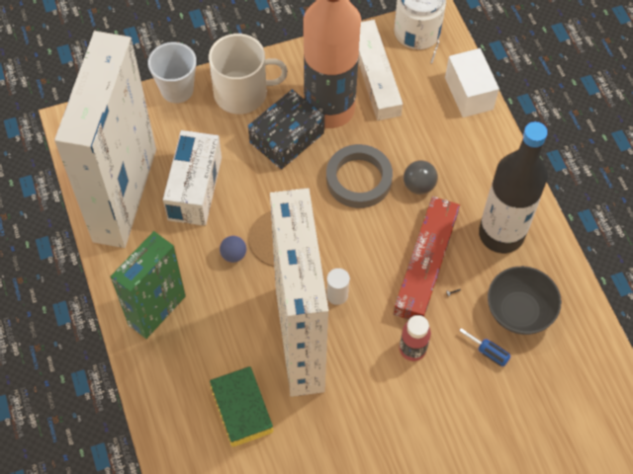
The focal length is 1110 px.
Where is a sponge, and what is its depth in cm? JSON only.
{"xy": [241, 406], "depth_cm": 162.3}
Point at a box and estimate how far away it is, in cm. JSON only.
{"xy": [426, 259], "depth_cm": 172.9}
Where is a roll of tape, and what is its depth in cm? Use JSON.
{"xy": [362, 155], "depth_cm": 183.9}
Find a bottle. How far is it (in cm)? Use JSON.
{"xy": [414, 339], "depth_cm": 162.6}
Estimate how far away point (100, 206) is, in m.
1.660
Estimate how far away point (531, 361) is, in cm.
169.1
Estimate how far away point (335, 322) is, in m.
1.718
